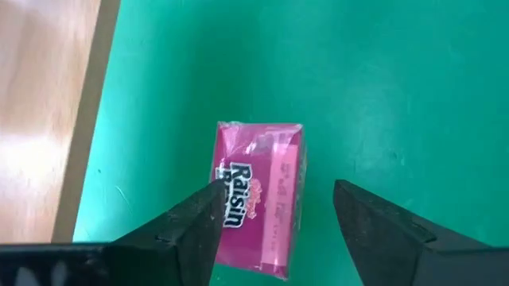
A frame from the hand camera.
Q: camera to the pink box located at (260, 197) distance pls
A: 120mm
Q: Work out how far left or right the pink box located at (260, 197) is from the claw.
A: 8mm to the left
Q: In the wrist-mounted camera's picture, how far above or below the tool's aim does the pink box located at (260, 197) appear?
A: 8mm down
